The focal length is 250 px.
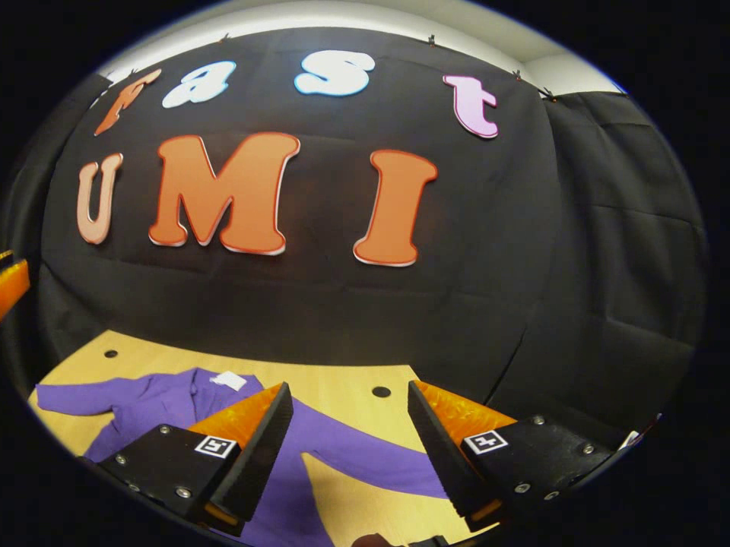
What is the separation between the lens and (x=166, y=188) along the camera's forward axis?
0.374 meters

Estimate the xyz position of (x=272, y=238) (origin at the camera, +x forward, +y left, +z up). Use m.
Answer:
(0.476, 0.190, 0.085)

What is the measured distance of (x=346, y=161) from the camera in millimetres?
457

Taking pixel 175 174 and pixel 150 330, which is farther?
pixel 150 330

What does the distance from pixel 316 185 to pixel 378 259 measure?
9.04 inches

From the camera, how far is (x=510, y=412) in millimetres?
648

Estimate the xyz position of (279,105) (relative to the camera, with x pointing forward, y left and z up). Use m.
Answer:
(0.387, 0.174, 0.421)

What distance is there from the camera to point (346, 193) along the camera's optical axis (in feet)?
1.579

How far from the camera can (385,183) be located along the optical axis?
1.611ft

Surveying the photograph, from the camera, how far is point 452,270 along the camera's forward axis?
61.4cm

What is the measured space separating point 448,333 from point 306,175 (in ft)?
2.045

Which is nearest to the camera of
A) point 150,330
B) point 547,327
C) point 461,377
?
point 150,330

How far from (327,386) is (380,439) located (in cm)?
23.6

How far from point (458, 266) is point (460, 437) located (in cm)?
58.7

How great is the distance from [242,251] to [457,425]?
1.680 feet

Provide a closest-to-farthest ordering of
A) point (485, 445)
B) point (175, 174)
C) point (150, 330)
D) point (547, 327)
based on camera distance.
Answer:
point (485, 445), point (175, 174), point (150, 330), point (547, 327)

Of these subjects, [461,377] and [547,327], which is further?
[461,377]

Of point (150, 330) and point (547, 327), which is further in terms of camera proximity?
point (547, 327)

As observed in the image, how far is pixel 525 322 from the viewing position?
2.375 feet

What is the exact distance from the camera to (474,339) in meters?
0.720

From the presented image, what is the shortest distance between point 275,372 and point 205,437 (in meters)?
0.619

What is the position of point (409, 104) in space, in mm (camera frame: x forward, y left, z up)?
(441, -116, 456)

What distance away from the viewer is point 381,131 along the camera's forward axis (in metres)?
0.450
